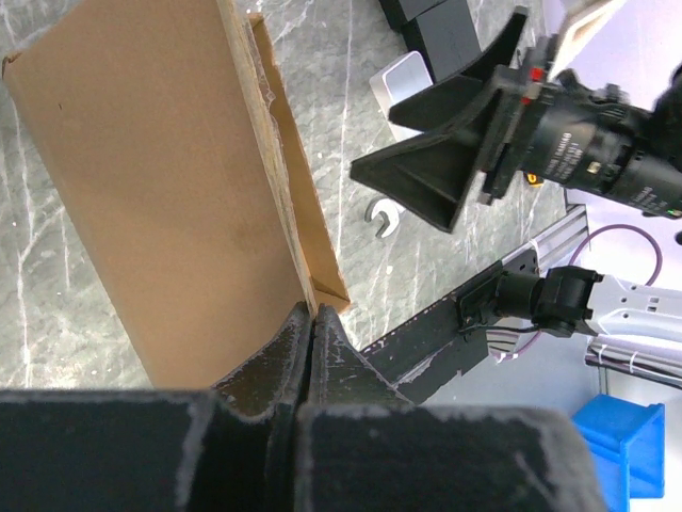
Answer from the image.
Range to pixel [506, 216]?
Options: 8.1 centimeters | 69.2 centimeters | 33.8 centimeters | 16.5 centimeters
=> 69.2 centimeters
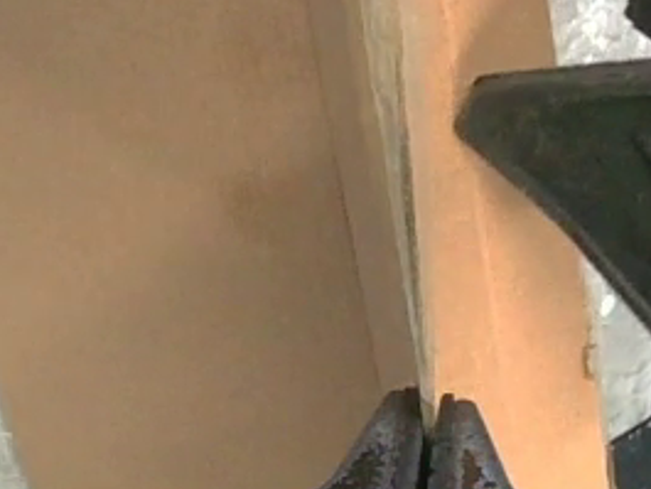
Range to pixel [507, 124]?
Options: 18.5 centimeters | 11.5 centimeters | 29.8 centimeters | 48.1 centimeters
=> 18.5 centimeters
